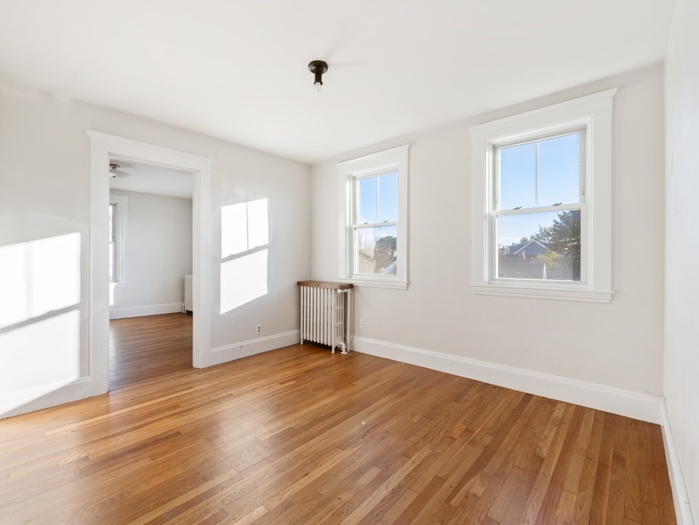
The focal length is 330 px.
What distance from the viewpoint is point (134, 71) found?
8.21ft

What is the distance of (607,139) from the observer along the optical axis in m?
2.67

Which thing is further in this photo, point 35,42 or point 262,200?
point 262,200

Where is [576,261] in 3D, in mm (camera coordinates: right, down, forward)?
(1948, -6, 2906)

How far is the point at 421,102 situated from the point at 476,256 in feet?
5.09

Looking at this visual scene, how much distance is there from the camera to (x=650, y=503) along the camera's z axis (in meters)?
1.71

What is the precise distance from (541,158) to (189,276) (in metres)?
7.16

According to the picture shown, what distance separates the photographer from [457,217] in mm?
3493

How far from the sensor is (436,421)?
8.30 ft

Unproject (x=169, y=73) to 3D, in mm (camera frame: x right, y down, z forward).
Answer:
(-1382, -1447, 2538)

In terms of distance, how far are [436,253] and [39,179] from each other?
368 cm

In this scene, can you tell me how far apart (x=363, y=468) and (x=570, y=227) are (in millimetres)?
2562

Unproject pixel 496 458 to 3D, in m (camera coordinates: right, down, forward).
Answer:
(0.90, 1.21, 2.08)

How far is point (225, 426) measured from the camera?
7.94ft

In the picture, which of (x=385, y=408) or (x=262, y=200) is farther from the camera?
(x=262, y=200)

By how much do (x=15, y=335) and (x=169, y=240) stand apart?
533 centimetres

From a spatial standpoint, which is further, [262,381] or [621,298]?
[262,381]

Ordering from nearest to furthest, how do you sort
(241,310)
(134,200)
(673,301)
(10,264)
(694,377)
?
1. (694,377)
2. (673,301)
3. (10,264)
4. (241,310)
5. (134,200)

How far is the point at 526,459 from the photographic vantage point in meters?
2.07

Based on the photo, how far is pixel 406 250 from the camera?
392 centimetres

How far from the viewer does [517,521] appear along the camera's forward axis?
62.3 inches

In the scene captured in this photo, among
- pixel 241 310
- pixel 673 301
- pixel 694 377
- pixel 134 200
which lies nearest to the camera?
pixel 694 377

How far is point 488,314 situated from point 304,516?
2430 mm
